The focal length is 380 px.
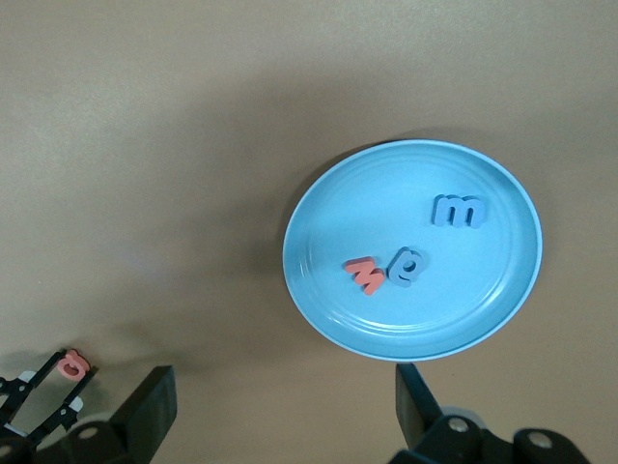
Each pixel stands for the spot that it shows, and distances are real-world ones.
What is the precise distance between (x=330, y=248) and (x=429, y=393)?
19.9 cm

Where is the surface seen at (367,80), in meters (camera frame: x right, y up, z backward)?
(0.040, 0.107, -0.262)

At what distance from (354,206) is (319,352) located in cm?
16.2

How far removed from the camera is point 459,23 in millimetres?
241

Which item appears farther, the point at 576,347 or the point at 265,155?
the point at 576,347

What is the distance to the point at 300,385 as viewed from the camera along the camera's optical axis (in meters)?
0.397

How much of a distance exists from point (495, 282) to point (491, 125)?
0.129m

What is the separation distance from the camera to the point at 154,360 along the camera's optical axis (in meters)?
0.405

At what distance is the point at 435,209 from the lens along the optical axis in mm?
290

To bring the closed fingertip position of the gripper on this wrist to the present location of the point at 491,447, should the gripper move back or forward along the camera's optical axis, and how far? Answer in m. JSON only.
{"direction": "back", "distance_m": 0.064}

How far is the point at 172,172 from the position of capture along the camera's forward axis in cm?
30.7

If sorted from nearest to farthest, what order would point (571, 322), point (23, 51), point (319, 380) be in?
1. point (23, 51)
2. point (571, 322)
3. point (319, 380)

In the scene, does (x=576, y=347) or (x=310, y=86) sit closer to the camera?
(x=310, y=86)

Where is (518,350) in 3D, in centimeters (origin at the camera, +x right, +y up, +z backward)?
(19.4, -11.0, -34.8)

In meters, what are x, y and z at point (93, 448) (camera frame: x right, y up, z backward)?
(-0.057, -0.056, -0.096)

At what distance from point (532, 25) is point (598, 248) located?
180 mm

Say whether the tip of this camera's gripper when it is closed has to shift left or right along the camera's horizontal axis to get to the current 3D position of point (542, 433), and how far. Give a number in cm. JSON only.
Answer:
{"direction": "right", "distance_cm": 7.1}

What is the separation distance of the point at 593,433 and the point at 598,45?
37.2 cm

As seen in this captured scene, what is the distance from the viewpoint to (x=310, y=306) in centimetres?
32.7

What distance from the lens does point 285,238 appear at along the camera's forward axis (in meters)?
0.293

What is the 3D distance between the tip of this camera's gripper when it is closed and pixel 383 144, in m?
0.162

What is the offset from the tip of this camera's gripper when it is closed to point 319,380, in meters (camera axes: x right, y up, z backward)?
(0.019, -0.094, -0.228)

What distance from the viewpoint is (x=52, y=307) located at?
38.7cm

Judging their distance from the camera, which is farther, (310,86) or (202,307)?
(202,307)

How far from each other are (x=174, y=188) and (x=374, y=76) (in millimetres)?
182

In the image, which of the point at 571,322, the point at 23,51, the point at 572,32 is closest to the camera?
the point at 572,32

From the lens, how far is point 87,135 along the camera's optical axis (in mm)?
301
